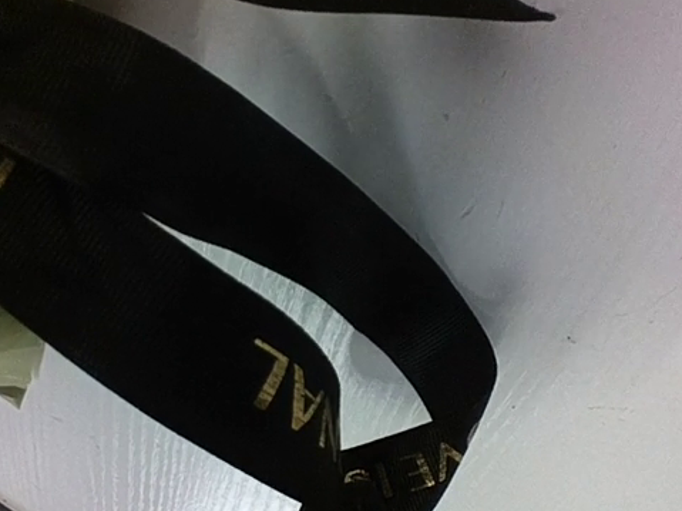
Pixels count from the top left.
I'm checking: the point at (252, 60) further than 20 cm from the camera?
No
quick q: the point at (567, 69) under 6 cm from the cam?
No
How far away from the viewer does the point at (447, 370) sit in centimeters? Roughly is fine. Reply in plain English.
Roughly 11 cm from the viewpoint.
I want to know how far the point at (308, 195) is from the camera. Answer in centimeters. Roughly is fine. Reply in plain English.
It's roughly 10 cm from the lens.
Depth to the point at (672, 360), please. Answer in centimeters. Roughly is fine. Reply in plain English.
Around 11 cm.
